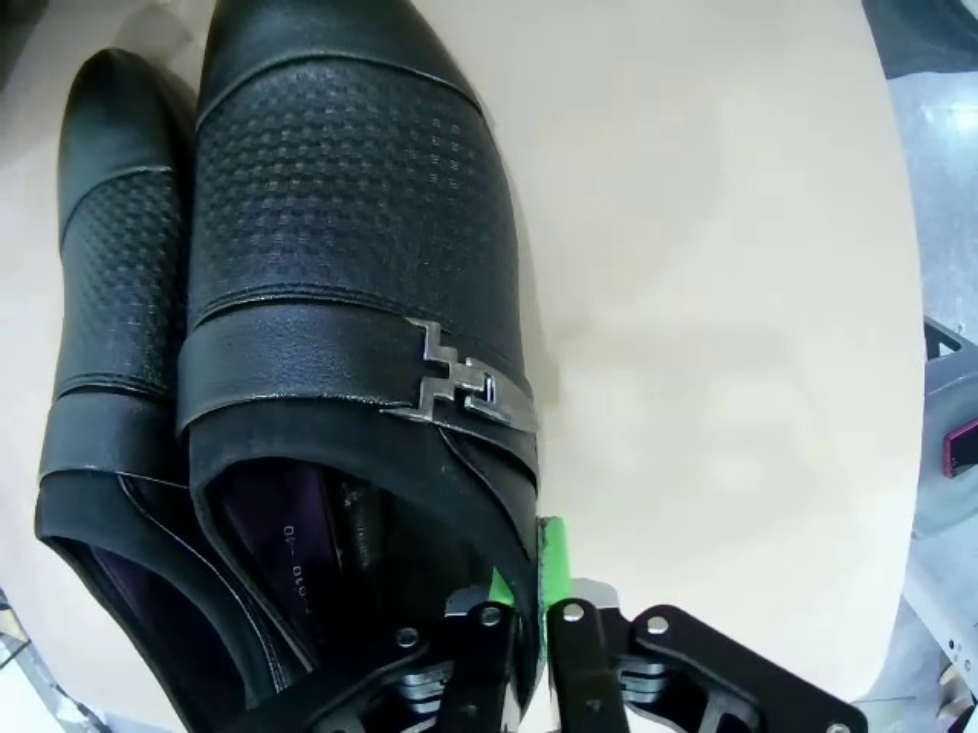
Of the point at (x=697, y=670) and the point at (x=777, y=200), the point at (x=697, y=670) is higher.
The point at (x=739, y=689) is 4.8 inches above the table.
